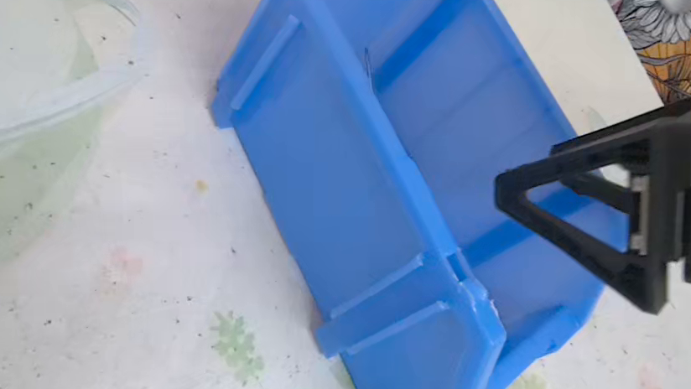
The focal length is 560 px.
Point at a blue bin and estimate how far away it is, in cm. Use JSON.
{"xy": [393, 169], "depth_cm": 24.1}
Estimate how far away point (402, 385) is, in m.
0.274
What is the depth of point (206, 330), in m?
0.281
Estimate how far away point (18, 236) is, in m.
0.255
